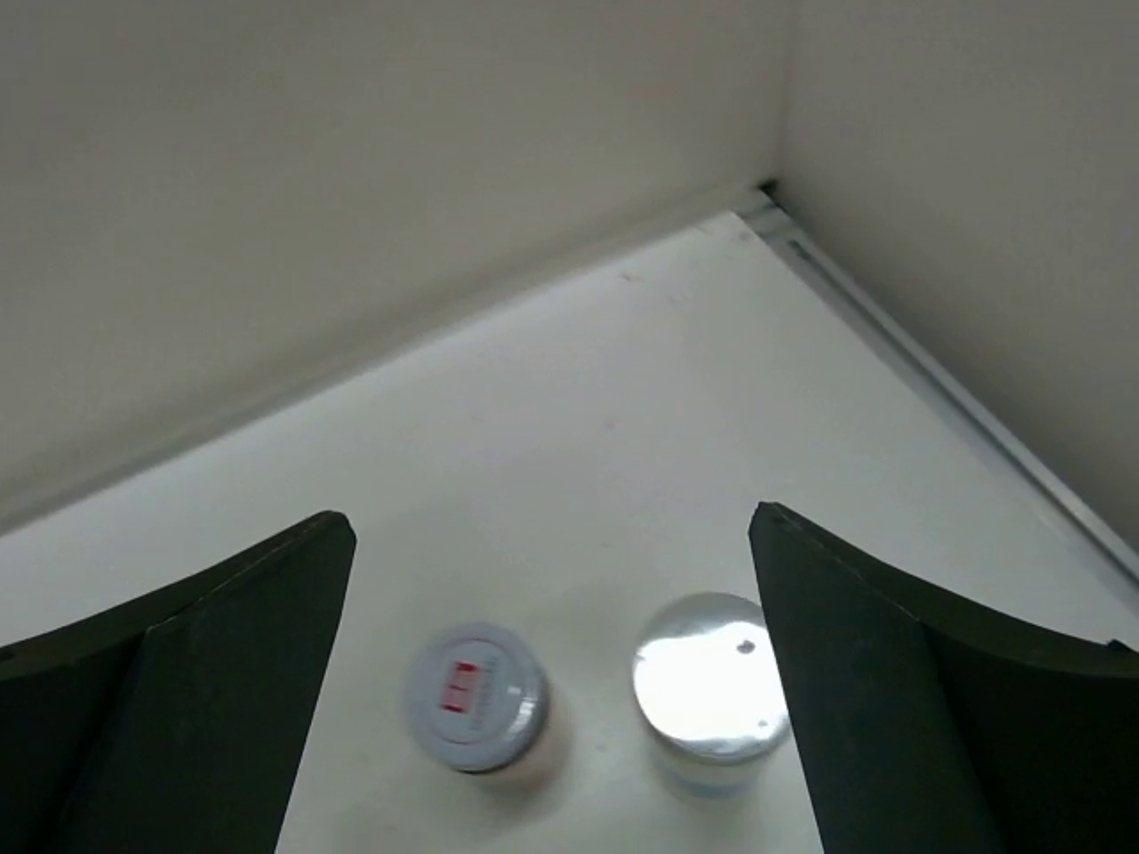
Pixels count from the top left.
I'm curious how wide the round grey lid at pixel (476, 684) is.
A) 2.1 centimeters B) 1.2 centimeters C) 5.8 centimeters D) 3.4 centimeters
C) 5.8 centimeters
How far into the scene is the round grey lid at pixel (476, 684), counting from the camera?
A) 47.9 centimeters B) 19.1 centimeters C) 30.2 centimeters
C) 30.2 centimeters
